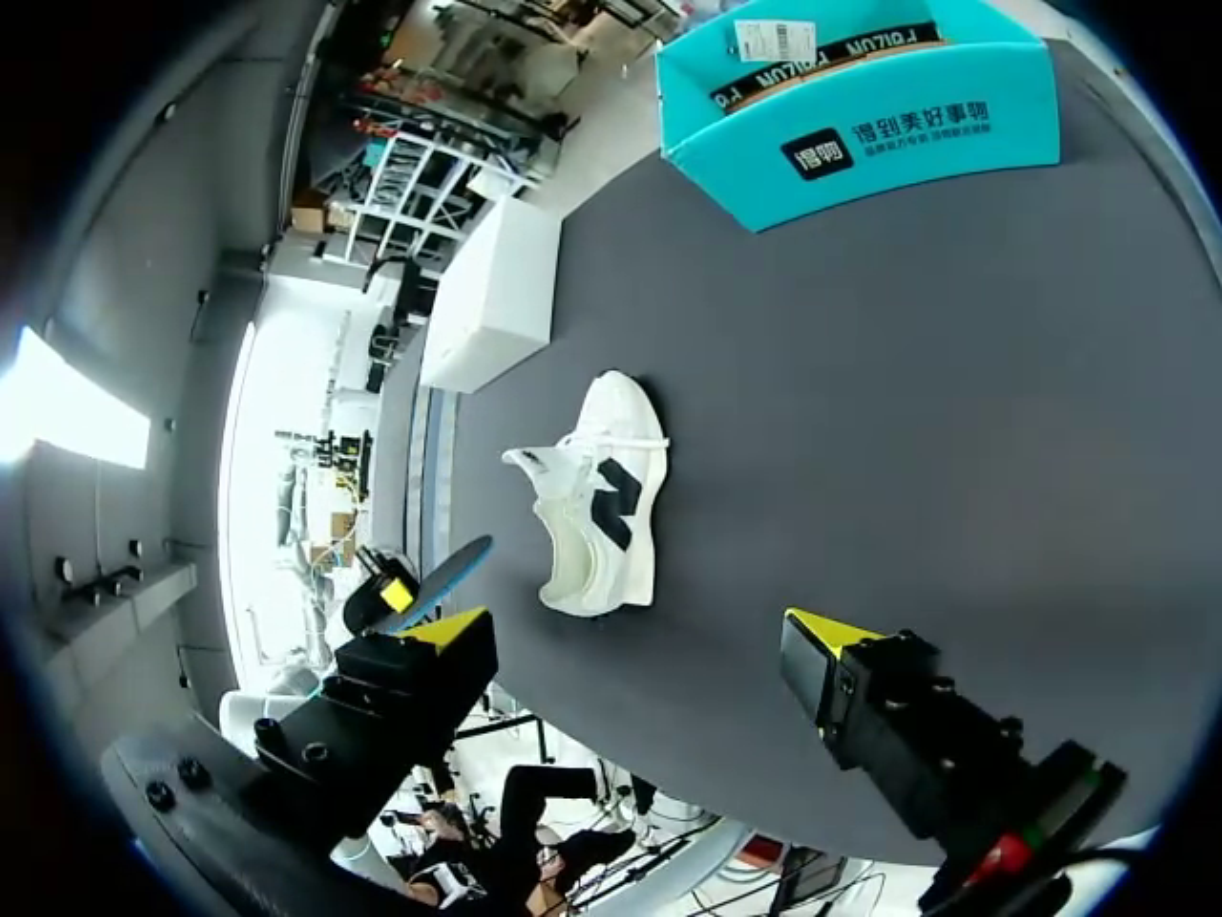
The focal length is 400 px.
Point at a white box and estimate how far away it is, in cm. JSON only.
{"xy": [489, 319], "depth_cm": 59.1}
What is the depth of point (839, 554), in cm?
31.3
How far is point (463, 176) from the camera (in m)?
3.079
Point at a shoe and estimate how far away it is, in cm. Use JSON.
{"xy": [600, 478], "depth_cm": 42.9}
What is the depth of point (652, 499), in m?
0.456
